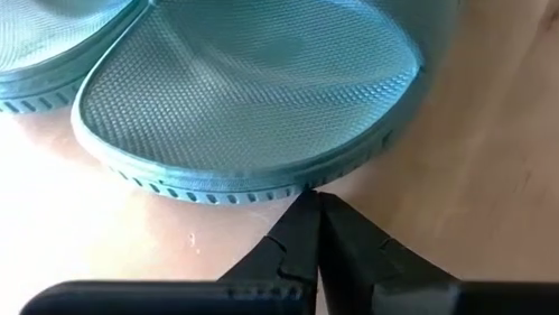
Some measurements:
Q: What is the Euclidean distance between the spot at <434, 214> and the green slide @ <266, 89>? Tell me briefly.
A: Best guess: 6 cm.
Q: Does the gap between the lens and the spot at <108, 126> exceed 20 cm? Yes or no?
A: No.
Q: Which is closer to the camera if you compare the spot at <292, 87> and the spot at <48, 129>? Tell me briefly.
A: the spot at <292, 87>
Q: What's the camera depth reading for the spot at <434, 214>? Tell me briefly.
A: 11 cm or so.
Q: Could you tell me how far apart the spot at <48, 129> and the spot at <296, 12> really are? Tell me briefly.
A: Approximately 11 cm.
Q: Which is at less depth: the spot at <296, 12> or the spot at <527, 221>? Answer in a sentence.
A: The spot at <527, 221> sits closer.
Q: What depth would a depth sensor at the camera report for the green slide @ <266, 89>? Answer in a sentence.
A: I'd estimate 11 cm.
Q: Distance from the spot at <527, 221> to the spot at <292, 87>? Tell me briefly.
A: About 8 cm, straight-line.
